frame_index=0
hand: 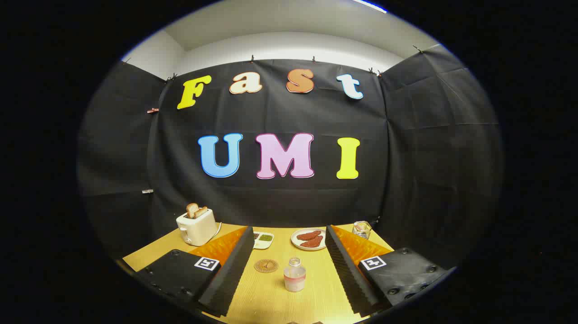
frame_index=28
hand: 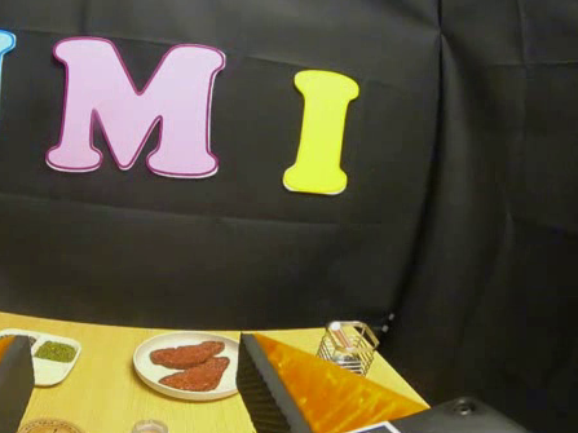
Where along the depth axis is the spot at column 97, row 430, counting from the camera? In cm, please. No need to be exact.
43
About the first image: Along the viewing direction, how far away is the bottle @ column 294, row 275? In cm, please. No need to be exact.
27
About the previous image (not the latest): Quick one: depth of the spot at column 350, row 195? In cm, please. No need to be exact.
90
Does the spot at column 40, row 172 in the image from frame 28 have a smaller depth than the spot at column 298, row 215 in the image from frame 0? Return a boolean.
True
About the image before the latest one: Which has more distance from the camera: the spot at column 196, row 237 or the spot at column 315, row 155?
spot at column 315, row 155
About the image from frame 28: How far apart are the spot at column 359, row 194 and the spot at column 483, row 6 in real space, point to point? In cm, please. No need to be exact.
67
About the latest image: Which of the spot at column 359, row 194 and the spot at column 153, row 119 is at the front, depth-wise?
spot at column 153, row 119
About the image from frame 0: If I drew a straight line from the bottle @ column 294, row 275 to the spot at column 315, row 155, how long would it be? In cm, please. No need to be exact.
73
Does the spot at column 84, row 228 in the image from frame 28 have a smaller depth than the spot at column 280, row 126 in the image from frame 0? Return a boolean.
True
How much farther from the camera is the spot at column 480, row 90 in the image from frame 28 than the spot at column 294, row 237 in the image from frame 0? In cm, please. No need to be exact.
31
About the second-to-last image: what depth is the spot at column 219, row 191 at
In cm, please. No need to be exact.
85
